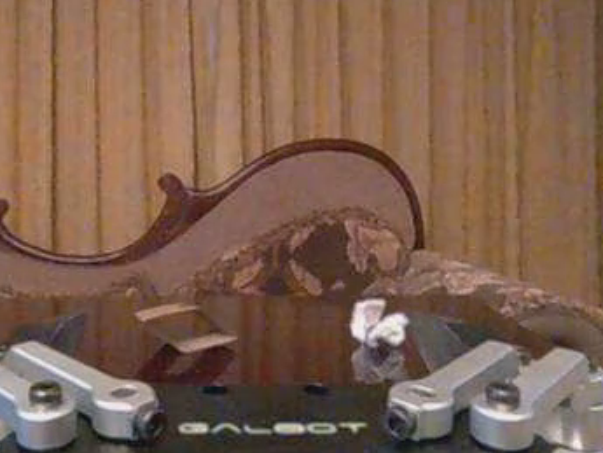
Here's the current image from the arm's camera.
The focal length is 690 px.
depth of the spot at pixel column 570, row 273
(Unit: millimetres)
2950 millimetres
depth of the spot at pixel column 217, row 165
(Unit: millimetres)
2702 millimetres
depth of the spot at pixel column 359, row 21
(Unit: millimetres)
2742 millimetres
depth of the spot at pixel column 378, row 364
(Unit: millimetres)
718 millimetres
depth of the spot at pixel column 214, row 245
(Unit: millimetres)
2154 millimetres
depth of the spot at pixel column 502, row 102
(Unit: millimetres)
2826 millimetres
